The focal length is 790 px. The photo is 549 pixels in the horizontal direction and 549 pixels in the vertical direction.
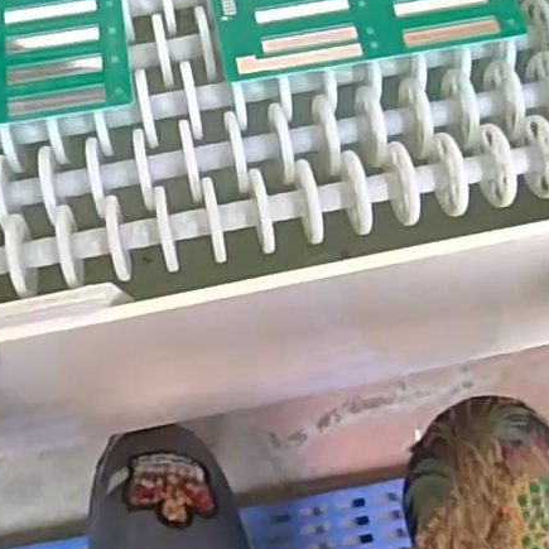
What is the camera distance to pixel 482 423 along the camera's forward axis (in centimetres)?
71.5

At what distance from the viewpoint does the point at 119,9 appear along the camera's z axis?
407 millimetres

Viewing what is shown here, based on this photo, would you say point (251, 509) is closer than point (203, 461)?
No

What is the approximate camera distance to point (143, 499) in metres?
0.654

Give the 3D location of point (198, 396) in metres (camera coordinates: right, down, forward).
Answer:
(-0.069, 0.108, 0.724)

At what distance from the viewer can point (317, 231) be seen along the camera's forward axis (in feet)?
1.266

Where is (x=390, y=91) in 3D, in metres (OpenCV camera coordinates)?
(0.063, -0.099, 0.423)

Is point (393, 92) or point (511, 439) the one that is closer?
point (393, 92)

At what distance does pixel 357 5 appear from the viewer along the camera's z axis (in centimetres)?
40.8

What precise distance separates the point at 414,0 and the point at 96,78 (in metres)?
0.172

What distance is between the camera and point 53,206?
1.249 ft

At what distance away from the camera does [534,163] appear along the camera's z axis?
1.324 ft

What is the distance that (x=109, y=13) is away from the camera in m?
0.405

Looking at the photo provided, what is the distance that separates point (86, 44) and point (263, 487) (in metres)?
0.951

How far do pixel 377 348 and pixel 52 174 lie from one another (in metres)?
0.395

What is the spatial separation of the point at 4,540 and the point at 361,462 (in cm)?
57.8

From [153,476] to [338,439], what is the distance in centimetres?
64.8

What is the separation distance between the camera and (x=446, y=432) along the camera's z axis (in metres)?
0.747

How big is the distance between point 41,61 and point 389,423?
1007mm

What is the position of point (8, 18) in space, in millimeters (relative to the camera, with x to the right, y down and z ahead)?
(-143, -137, 403)

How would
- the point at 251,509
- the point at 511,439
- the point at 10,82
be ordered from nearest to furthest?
the point at 10,82
the point at 511,439
the point at 251,509

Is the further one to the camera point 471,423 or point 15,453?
point 15,453

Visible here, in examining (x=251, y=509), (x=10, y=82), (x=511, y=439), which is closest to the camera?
(x=10, y=82)
